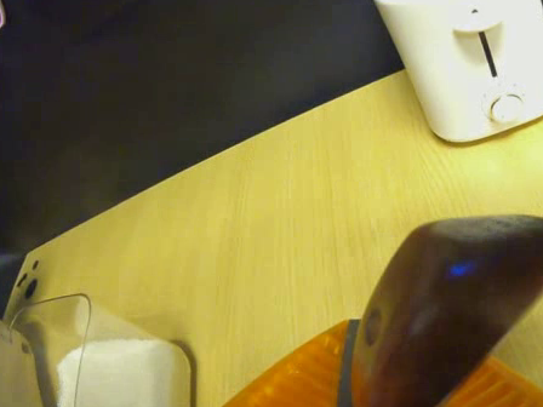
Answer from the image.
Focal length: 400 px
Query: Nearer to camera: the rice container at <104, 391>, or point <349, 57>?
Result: rice container at <104, 391>
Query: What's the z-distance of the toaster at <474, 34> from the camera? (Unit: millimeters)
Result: 211
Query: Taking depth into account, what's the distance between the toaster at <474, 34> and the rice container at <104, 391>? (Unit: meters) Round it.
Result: 0.37
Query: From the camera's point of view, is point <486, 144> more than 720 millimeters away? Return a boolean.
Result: false
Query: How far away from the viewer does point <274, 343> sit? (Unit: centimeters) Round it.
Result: 29
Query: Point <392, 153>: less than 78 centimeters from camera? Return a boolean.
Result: true
